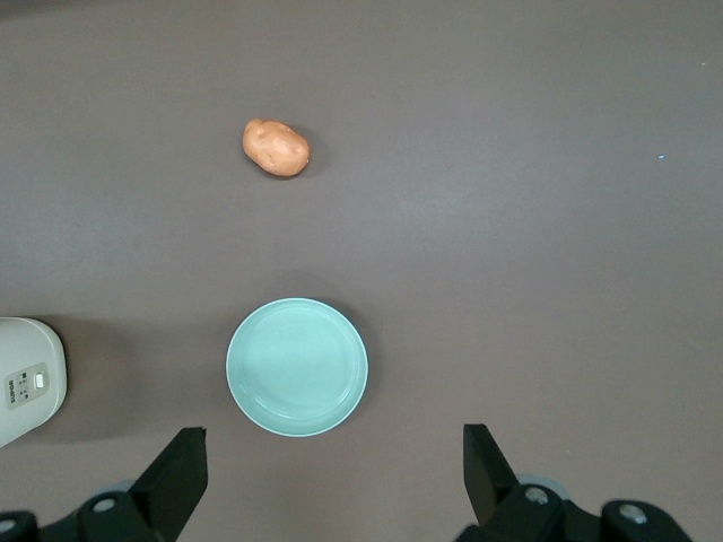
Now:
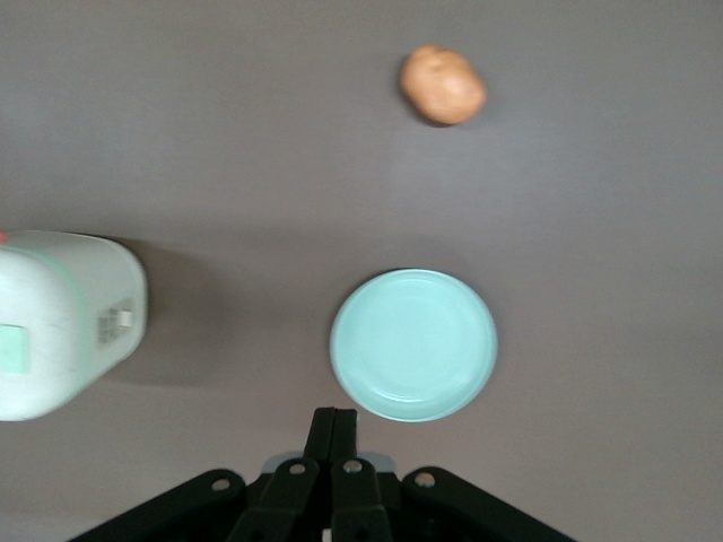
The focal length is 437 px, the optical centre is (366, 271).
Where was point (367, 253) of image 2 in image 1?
[247, 293]
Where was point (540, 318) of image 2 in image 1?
[407, 324]
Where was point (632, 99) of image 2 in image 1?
[438, 130]
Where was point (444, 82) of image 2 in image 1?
[269, 145]
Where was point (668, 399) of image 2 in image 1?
[540, 377]
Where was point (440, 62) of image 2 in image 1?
[263, 130]
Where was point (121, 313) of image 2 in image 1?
[34, 376]
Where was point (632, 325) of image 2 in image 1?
[489, 316]
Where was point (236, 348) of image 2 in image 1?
[150, 395]
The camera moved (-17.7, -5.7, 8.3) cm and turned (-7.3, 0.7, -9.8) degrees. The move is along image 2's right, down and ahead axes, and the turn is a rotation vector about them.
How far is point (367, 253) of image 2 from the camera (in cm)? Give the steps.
Match in image 1: (247, 293)
Lens distortion: small
With the camera's turn undone = (247, 293) rotated by (7.3, -0.7, 9.8) degrees = (243, 216)
Disparity in x = 243 - 367 = -124 px
Pixels from centre = 243 - 366 = -123 px
Depth = (focal length * move right - pixels from centre * move ahead) / disparity = (437 * (-17.7) - (-123) * 8.3) / (-124) = (-7734.9 - (-1020.9)) / (-124) = -6714 / (-124) = 54.1 cm
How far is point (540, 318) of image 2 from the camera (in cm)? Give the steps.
Match in image 1: (407, 324)
Lens distortion: small
With the camera's turn undone = (407, 324) rotated by (7.3, -0.7, 9.8) degrees = (397, 274)
Disparity in x = 397 - 540 = -143 px
Pixels from centre = 397 - 366 = 31 px
Depth = (focal length * move right - pixels from centre * move ahead) / disparity = (437 * (-17.7) - 31 * 8.3) / (-143) = (-7734.9 - 257.3) / (-143) = -7992.2 / (-143) = 55.9 cm
